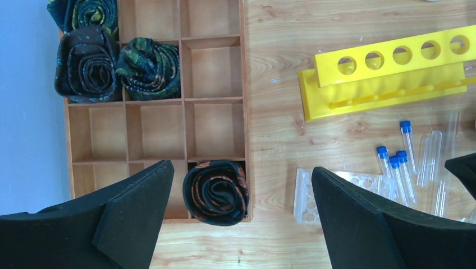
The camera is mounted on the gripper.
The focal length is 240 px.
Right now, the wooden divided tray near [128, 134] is 25.2 cm from the gripper tips.
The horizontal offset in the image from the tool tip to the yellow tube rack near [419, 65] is 20.0 cm to the right.
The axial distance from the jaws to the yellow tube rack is 16.1 cm.
